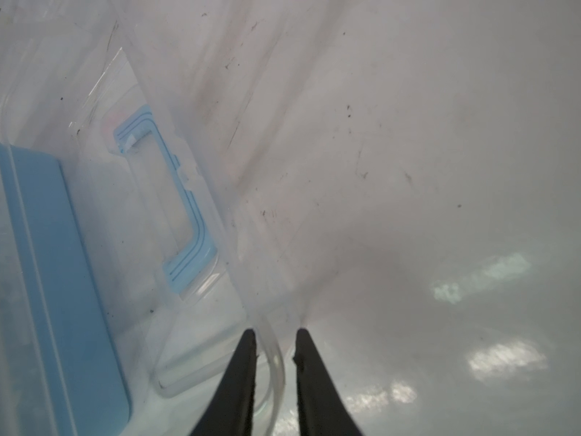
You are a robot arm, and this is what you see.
<question>Of the spot at (x=416, y=169) and the spot at (x=69, y=316), which lies nearer to the camera?</question>
<answer>the spot at (x=416, y=169)</answer>
<question>How far is the spot at (x=217, y=353) from me, looking through this camera?</question>
<answer>15.6 cm</answer>
<question>Find the depth of the spot at (x=218, y=125).</question>
<answer>15.6 cm</answer>
<question>From this vantage point, how far off is the spot at (x=484, y=158)?</question>
<answer>10.6 cm</answer>
<question>Need depth of the spot at (x=365, y=16) from the camera.</question>
<answer>12.2 cm</answer>
